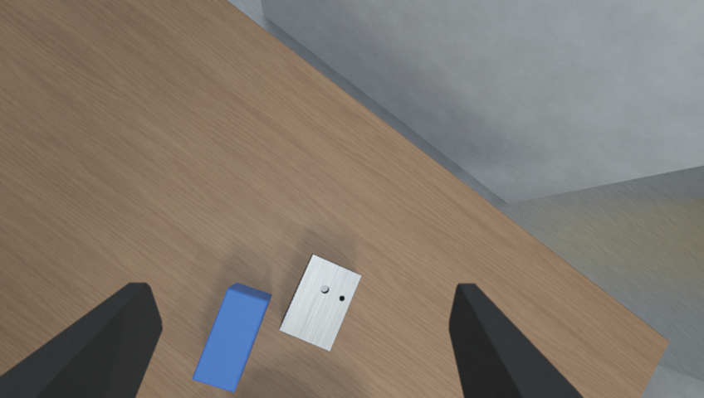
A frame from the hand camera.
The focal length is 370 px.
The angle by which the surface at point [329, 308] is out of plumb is 90 degrees.
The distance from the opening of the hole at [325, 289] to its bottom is 1.6 cm.
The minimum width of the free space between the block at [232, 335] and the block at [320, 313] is 1.9 cm.
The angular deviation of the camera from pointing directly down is 10 degrees.
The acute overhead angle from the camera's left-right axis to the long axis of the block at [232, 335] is 71 degrees.
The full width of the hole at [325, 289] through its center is 0.8 cm.
